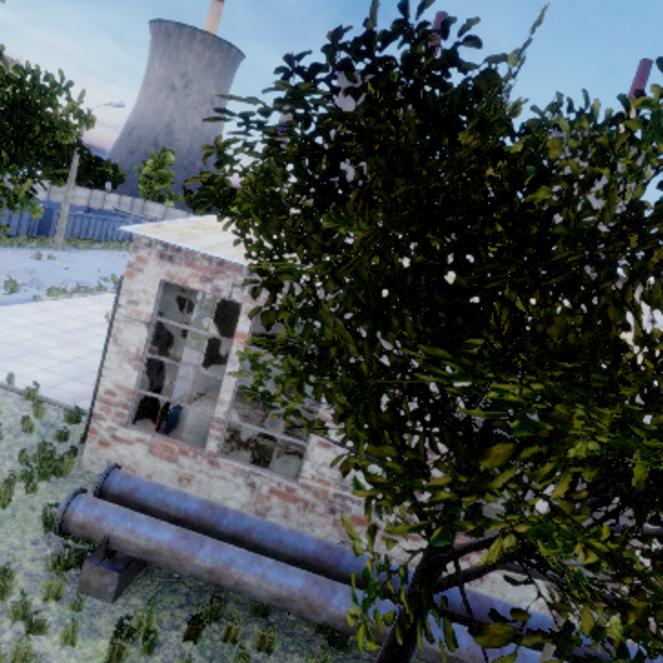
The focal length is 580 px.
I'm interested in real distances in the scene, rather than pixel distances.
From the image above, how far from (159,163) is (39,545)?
6607 cm

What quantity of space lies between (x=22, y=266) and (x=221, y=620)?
88.2 feet

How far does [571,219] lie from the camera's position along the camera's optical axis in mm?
3111

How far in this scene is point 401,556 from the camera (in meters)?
11.4

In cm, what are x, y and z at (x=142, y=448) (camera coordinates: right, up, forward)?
(-383, -236, 1189)

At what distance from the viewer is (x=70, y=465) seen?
38.0ft

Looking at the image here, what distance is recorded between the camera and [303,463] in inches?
456

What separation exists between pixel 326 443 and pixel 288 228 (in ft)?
25.9

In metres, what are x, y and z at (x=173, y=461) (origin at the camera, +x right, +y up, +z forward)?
(-3.18, -2.61, 11.84)

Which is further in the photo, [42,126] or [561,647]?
[42,126]

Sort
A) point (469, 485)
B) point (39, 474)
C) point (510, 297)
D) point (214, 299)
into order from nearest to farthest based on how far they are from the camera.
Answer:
point (510, 297) → point (469, 485) → point (39, 474) → point (214, 299)

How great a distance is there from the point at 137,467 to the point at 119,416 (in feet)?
3.64

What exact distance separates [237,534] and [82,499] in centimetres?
239

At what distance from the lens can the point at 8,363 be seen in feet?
54.6

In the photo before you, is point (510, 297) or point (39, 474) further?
point (39, 474)

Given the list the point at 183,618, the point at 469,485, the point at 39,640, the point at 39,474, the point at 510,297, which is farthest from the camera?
the point at 39,474

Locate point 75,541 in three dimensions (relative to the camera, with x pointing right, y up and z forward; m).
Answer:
(-4.23, -3.46, 9.72)

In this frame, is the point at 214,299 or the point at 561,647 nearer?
the point at 561,647

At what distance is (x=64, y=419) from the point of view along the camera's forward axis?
13.9 m

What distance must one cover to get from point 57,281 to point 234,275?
21575 millimetres

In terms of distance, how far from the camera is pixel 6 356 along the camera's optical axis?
17.2 metres

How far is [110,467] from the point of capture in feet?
31.8

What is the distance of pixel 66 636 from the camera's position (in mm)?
7658
